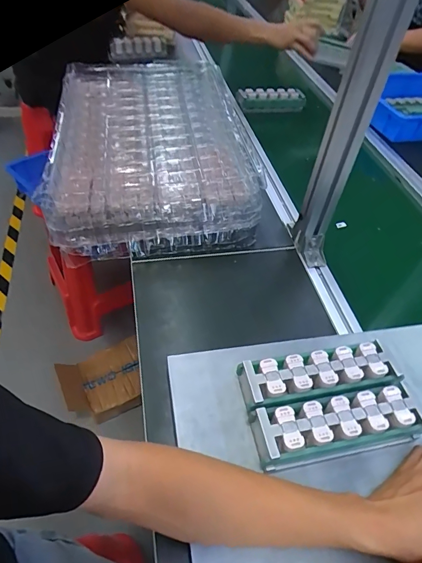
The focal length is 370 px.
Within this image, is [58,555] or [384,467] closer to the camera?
[384,467]

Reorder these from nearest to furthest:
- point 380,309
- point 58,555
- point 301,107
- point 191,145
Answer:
point 58,555
point 191,145
point 380,309
point 301,107

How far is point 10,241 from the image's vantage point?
1648mm

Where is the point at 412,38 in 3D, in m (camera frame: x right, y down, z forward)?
(0.831, -1.003, 1.541)

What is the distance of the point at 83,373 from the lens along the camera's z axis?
116.2 centimetres

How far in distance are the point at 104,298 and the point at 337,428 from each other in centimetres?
102.1

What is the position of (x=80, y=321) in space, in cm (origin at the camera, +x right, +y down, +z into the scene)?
(-47.1, 14.2, 134.4)

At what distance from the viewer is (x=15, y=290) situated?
1.612 metres

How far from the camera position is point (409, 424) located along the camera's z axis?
1.346ft

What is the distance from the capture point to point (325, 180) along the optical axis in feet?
1.936

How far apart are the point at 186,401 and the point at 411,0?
20.84 inches

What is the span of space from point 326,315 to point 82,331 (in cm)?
100.4

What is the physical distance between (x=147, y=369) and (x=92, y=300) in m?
0.839

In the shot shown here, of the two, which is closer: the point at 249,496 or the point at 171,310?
the point at 249,496

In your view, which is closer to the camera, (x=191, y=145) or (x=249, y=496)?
(x=249, y=496)

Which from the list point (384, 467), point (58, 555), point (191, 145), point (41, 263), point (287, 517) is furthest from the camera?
point (41, 263)

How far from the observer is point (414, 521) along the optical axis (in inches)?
13.45

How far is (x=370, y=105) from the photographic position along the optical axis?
502 mm

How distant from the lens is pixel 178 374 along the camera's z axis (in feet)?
1.575

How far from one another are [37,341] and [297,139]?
136.2 centimetres

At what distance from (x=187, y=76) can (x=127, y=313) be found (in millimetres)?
768

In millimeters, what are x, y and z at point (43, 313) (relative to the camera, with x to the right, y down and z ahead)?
(-736, 142, 1640)

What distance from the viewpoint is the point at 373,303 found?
3.005 ft
